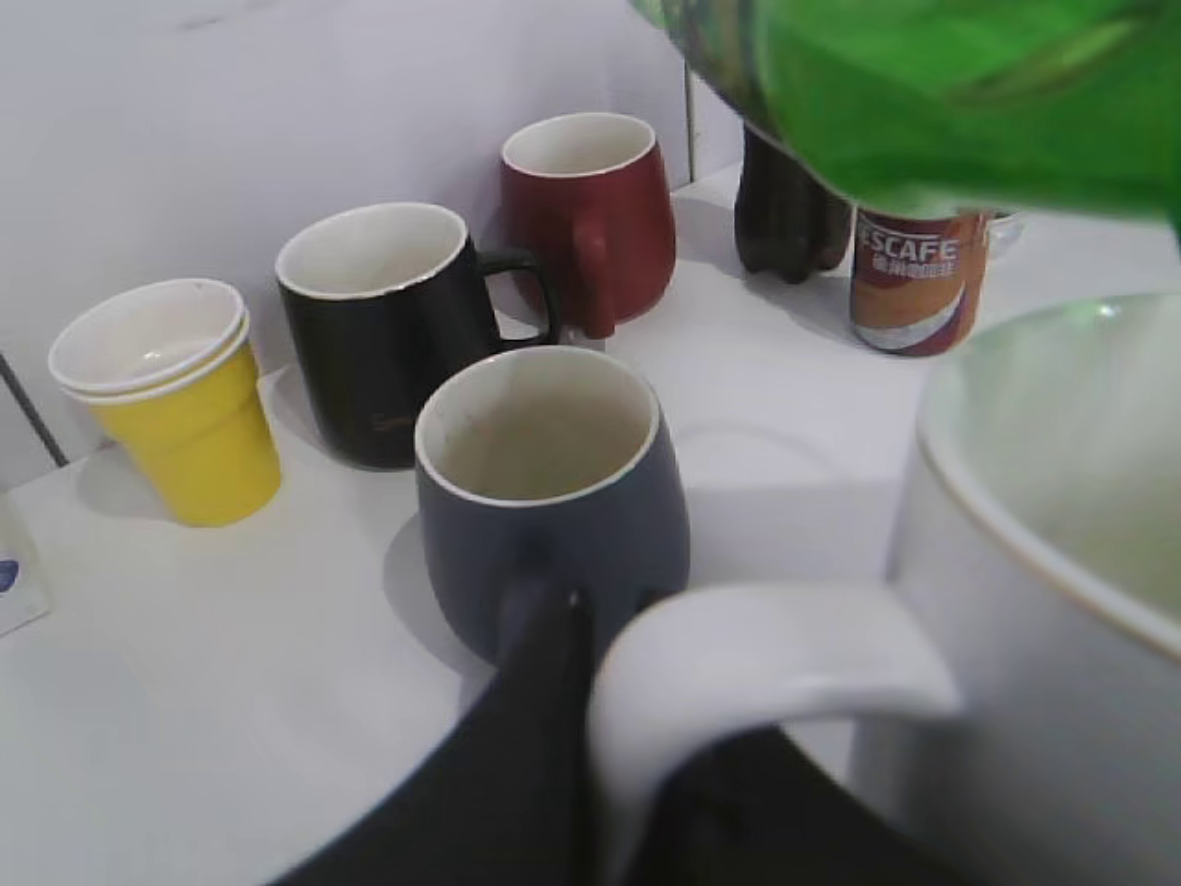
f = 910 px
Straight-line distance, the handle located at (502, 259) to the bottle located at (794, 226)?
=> 16.6 cm
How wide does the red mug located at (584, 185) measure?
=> 8.3 cm
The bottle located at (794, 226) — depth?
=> 47.7 cm
